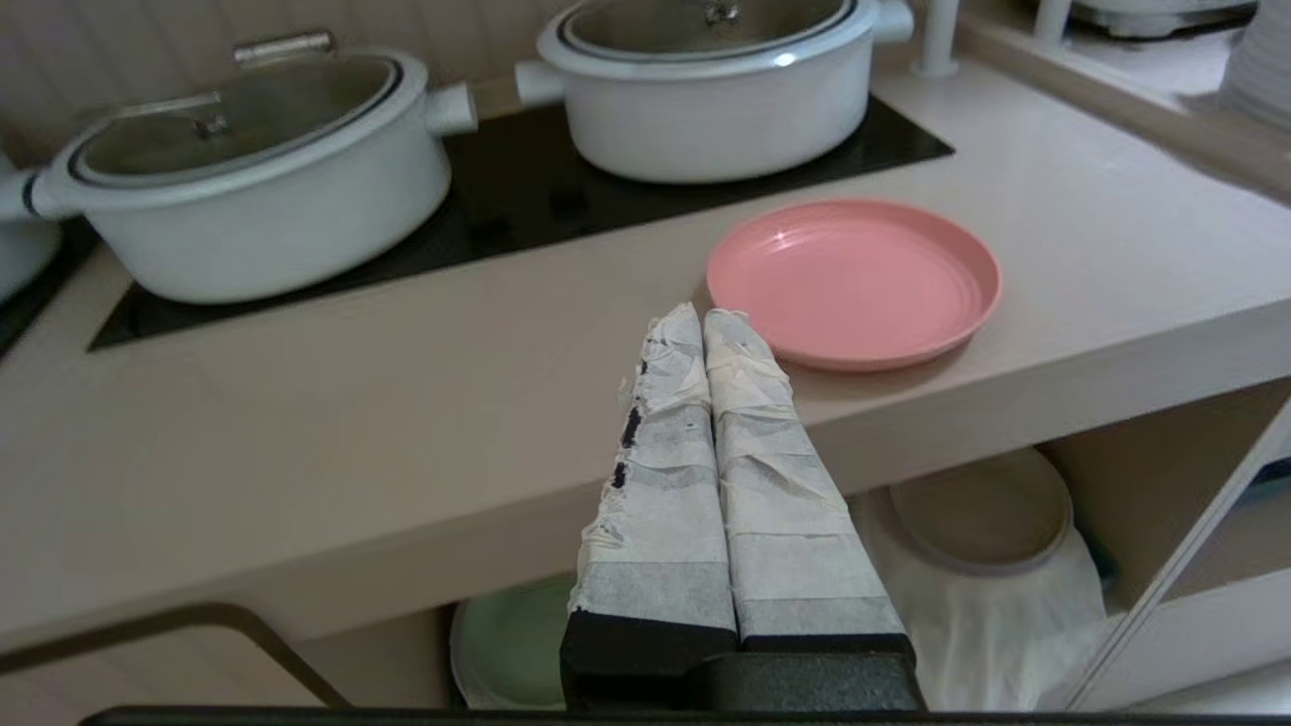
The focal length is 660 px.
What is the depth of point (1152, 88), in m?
0.611
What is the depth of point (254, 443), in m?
0.447
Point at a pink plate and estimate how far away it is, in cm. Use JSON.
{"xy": [858, 278], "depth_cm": 49.7}
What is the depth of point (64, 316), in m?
0.603
